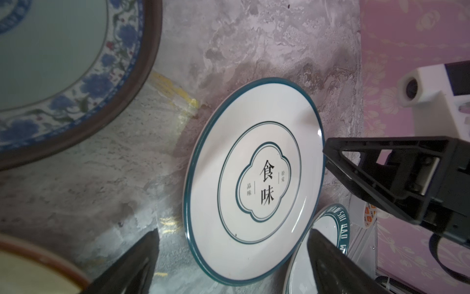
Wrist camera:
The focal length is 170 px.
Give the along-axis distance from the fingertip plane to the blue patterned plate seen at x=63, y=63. 26 mm.
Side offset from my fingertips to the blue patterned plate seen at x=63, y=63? Left 80 mm.
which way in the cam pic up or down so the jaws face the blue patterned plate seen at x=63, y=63 Up.
